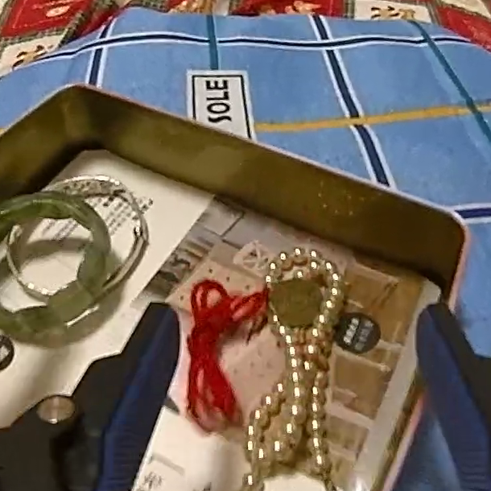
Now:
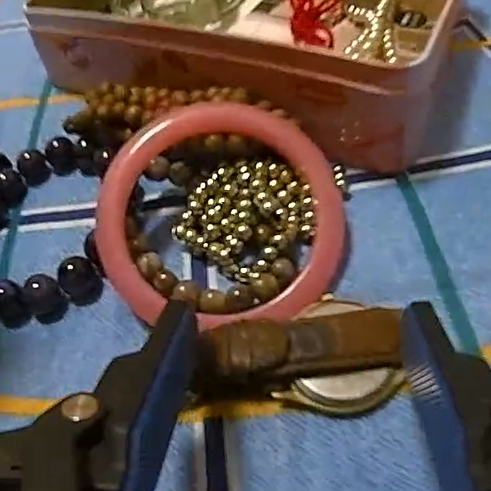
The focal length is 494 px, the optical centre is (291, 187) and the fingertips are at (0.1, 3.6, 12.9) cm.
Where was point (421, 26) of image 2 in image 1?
[370, 351]
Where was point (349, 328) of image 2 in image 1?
out of view
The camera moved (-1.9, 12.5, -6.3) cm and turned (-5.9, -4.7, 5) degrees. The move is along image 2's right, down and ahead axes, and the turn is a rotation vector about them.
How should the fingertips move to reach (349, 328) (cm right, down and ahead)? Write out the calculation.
Same point in image 1: out of view, so can't triangulate
Estimated depth ≈ 13.0 cm
Right of the camera = (x - centre x) * depth / focal length = (349 - 291) * 13.0 / 494 = 1.5 cm
Down from the camera = (y - centre y) * depth / focal length = (328 - 187) * 13.0 / 494 = 3.7 cm
From the fingertips = (right, down, depth) - fingertips = (1.5, 3.7, 13.0) - (0.1, 3.6, 12.9) = (1.4, 0.1, 0.1) cm
Between the fingers? yes
